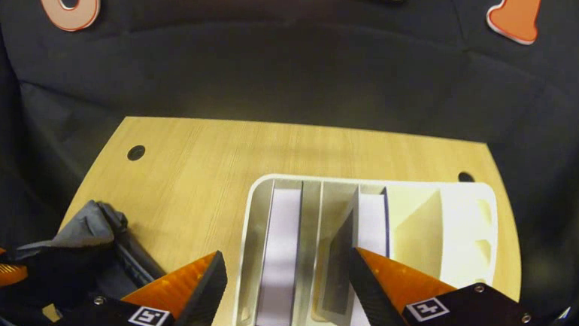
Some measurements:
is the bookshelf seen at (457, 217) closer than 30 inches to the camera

Yes

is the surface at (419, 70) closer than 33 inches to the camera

Yes

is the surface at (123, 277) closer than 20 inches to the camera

Yes

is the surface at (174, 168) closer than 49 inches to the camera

Yes

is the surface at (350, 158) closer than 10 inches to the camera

No

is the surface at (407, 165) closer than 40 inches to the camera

Yes

